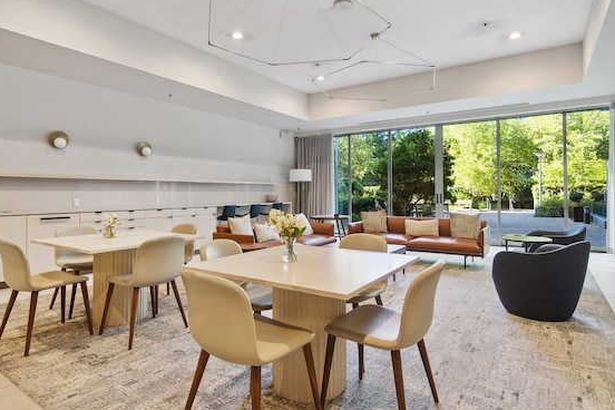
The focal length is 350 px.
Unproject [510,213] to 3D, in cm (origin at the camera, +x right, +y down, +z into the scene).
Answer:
(419, 17, 732)

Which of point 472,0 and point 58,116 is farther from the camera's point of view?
point 58,116

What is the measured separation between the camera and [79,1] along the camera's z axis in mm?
4018

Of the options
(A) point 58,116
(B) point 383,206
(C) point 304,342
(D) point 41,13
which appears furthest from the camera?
(B) point 383,206

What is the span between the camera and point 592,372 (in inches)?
88.9

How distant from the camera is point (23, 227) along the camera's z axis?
4.37 metres

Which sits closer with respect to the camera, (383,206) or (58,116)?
(58,116)

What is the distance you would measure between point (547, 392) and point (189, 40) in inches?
219

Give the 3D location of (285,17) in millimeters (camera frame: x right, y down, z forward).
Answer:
(-276, -2377, 4495)

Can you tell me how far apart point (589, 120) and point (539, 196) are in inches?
63.1

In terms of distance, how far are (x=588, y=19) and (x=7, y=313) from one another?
696 centimetres

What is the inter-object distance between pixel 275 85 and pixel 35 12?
4.01 m

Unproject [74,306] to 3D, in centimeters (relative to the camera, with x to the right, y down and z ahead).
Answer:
(-235, 103, 355)

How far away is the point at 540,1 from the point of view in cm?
417

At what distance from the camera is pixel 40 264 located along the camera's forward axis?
15.0 ft

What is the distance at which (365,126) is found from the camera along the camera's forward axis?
8.59 m

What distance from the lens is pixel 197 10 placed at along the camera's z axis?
431 centimetres

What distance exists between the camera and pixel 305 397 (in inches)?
77.3

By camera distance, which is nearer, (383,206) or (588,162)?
(588,162)

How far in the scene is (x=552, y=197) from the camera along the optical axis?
6.98 meters

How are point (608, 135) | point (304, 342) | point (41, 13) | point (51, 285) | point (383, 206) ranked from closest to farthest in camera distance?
point (304, 342), point (51, 285), point (41, 13), point (608, 135), point (383, 206)

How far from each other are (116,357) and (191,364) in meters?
0.58

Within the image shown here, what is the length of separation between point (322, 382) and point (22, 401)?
1.69 m
